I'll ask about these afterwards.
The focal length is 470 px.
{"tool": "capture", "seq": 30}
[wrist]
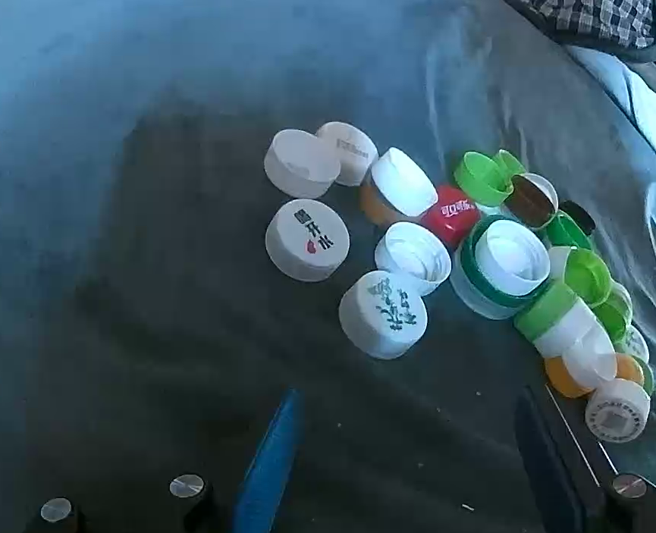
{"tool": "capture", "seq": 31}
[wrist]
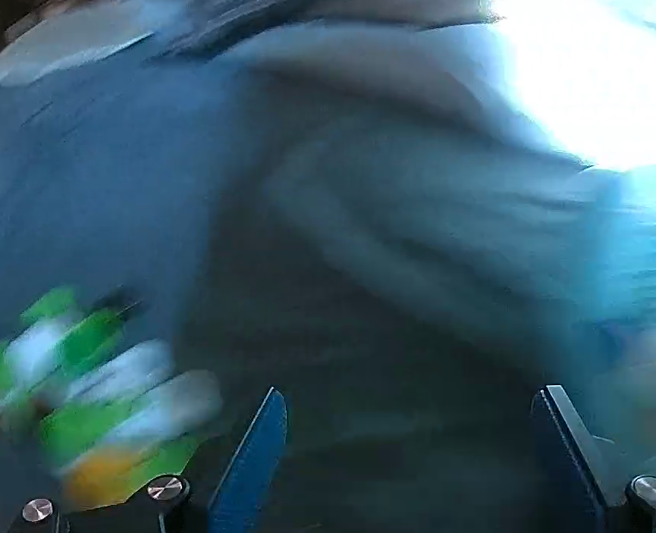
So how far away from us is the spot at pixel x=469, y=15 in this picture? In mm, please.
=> 676
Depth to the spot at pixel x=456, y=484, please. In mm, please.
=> 216
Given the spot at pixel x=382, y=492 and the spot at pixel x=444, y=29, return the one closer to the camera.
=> spot at pixel x=382, y=492
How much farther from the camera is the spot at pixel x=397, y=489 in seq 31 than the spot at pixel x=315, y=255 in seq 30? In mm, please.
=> 60
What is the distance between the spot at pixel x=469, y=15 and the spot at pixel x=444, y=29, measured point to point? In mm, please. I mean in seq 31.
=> 83
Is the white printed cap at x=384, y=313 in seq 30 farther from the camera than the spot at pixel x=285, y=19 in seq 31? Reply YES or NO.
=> NO
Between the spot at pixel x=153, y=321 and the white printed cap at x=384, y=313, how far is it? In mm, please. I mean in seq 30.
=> 73
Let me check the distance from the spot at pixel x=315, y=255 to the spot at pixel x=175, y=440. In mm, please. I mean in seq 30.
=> 75
